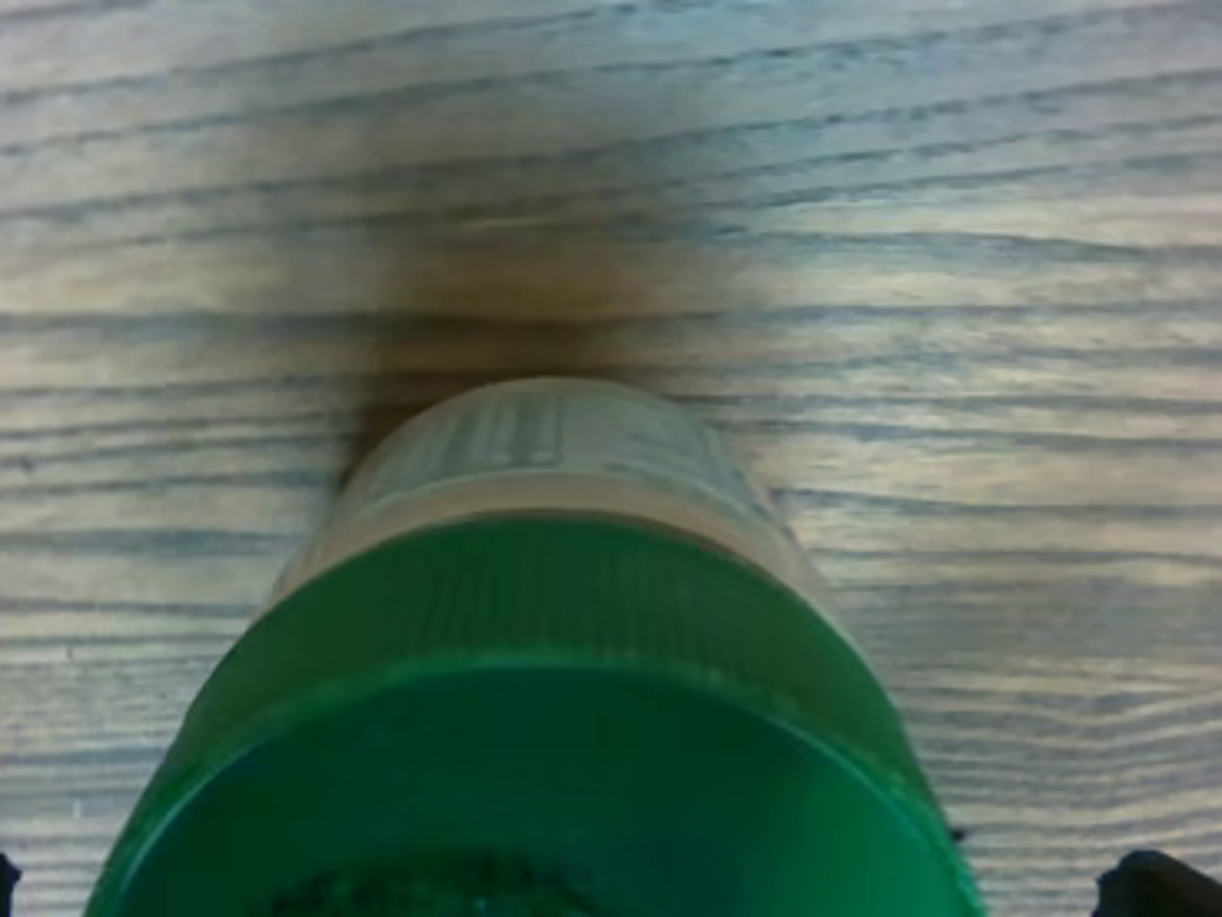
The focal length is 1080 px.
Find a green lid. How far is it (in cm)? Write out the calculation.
Position in the image: (536, 865)
Edge pixels: (137, 814), (934, 814)
Size in pixels = 934 - 137 = 797 px
Actual size ≈ 5.0 cm
Depth = focal length * actual size / size in pixels = 1080 * 5.0 / 797 = 6.8 cm
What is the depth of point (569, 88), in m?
0.13
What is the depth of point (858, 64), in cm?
13.3
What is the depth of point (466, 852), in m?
0.07
